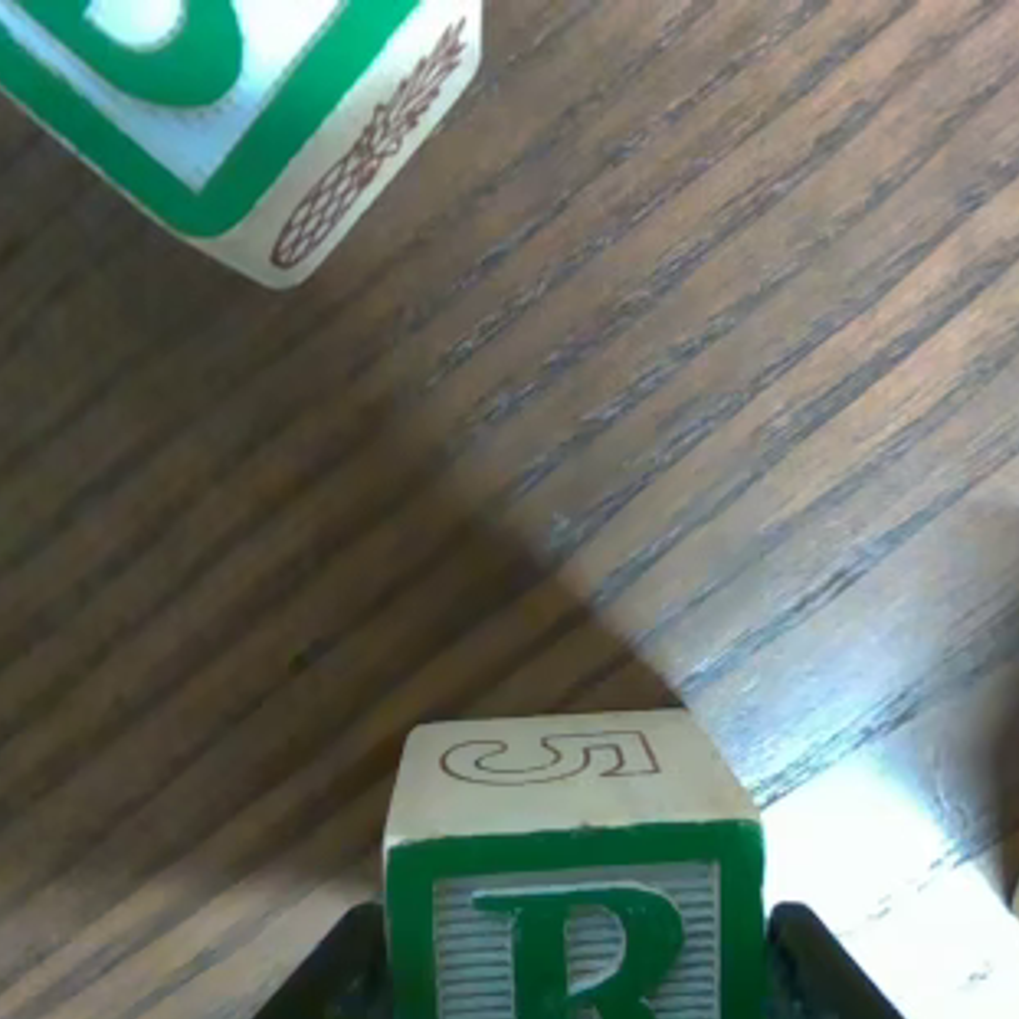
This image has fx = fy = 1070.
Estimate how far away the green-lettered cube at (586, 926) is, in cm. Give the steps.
True size ≈ 2.8 cm
Edges: (392, 941), (761, 913)
Size in the image = sqrt((761 - 392)^2 + (941 - 913)^2) = 370 px
Depth = focal length * true size / size in the image = 1070 * 2.8 / 370 = 8.1 cm
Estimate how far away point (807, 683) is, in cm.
11.2
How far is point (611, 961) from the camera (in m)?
0.081
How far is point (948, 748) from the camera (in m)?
0.114
